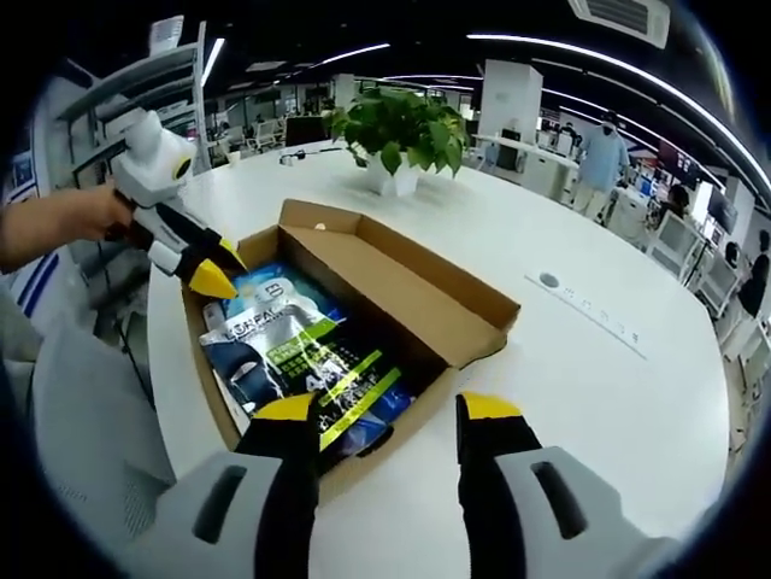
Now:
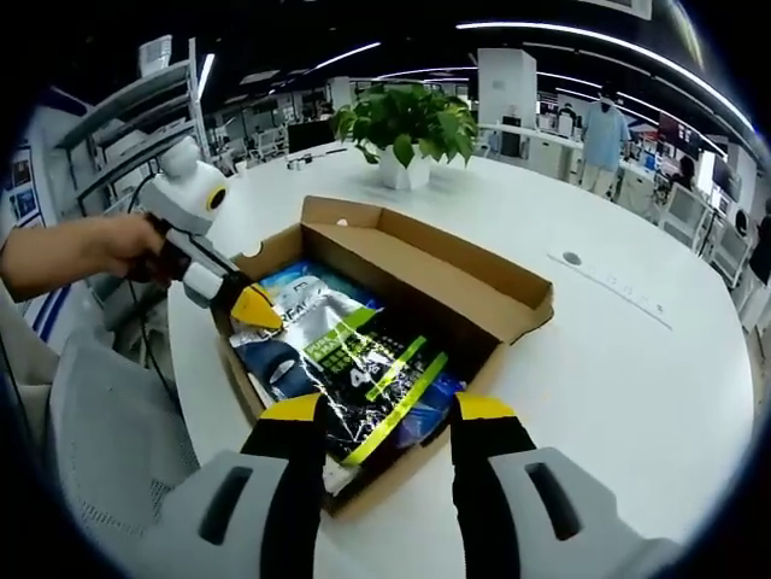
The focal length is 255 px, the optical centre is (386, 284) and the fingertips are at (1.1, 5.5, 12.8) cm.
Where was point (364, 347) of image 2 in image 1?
[321, 356]
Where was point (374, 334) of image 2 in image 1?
[332, 345]
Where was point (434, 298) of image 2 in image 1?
[392, 316]
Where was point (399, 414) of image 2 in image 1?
[348, 421]
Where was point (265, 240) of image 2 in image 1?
[242, 240]
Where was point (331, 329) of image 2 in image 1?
[294, 337]
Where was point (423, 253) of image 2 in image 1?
[397, 264]
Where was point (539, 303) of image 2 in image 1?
[504, 324]
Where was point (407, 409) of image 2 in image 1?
[355, 418]
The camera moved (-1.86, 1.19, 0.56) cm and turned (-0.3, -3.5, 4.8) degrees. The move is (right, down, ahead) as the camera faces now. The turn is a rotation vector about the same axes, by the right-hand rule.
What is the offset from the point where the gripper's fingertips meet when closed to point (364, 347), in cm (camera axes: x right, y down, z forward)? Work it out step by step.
Match in image 1: (321, 356)
Lens distortion: too large to triangulate
Estimated depth ≈ 20.0 cm
Right of the camera = (x − centre x) × depth ÷ focal length = (364 − 386) × 20.0 ÷ 255 = -1.7 cm
Down from the camera = (y − centre y) × depth ÷ focal length = (347 − 284) × 20.0 ÷ 255 = 4.9 cm
From the fingertips = (right, down, depth) − fingertips = (-1.7, 4.9, 20.0) − (1.1, 5.5, 12.8) = (-2.8, -0.6, 7.2) cm
Between the fingers? no
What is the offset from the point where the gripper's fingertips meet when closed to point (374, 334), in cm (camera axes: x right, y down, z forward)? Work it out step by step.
Match in image 1: (332, 345)
Lens distortion: small
Corrected for the turn = (332, 345) rotated by (0.3, 3.5, -4.8) degrees = (353, 347)
Shift in x = 353 − 374 = -21 px
Pixels from centre = 353 − 386 = -33 px
Depth = (focal length × move right − pixels from centre × move ahead) ÷ shift = (255 × (-1.86) − (-33) × 0.56) ÷ (-21) = (-474.3 − (-18.48)) ÷ (-21) = -455.82 ÷ (-21) = 21.7 cm
Right of the camera = (x − centre x) × depth ÷ focal length = (374 − 386) × 21.7 ÷ 255 = -1.0 cm
Down from the camera = (y − centre y) × depth ÷ focal length = (334 − 284) × 21.7 ÷ 255 = 4.3 cm
From the fingertips = (right, down, depth) − fingertips = (-1.0, 4.3, 21.7) − (1.1, 5.5, 12.8) = (-2.1, -1.2, 8.9) cm
Between the fingers? no
